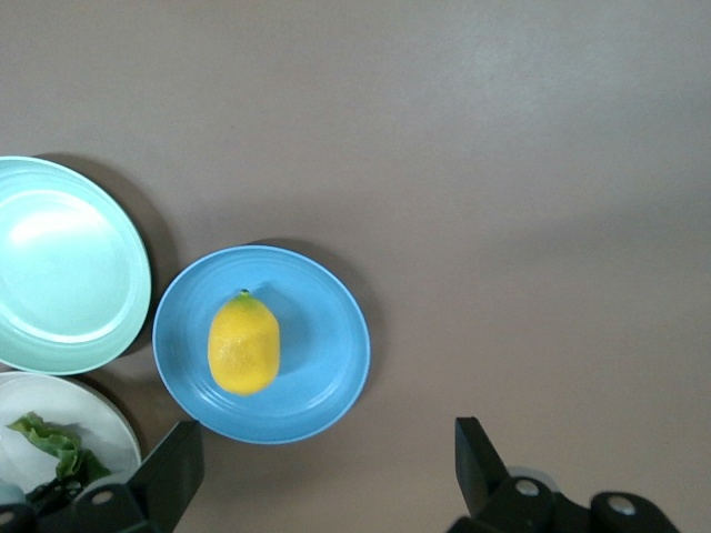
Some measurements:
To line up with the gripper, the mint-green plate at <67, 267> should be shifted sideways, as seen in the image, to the right.
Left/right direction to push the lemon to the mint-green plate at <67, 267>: left.
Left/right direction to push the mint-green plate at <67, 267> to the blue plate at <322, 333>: right.
